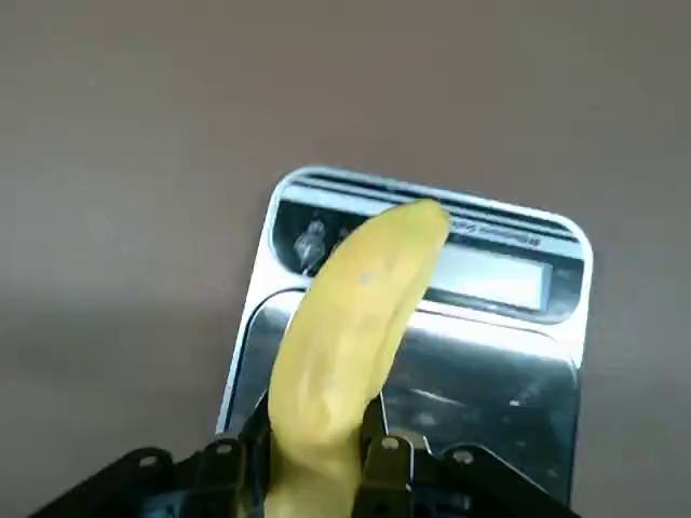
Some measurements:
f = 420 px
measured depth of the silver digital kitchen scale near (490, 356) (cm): 19
